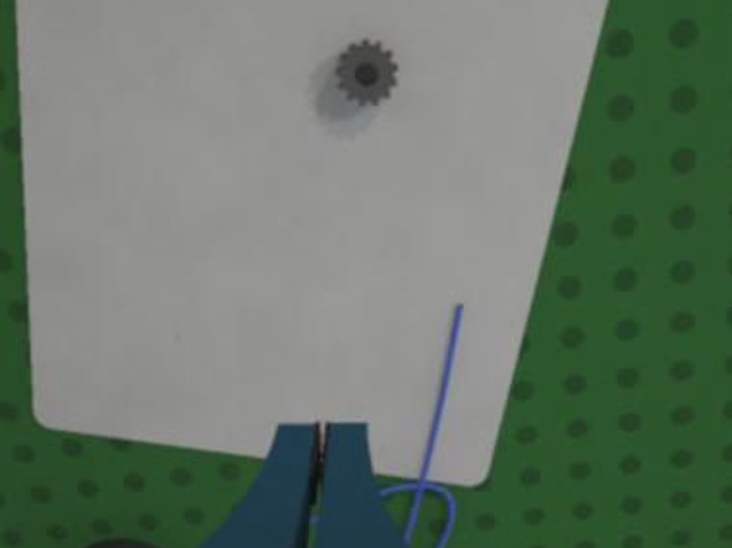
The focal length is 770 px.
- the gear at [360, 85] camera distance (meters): 0.407
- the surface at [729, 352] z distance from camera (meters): 0.472
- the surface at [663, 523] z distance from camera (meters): 0.519
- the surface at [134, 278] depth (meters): 0.468
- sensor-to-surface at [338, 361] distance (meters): 0.482
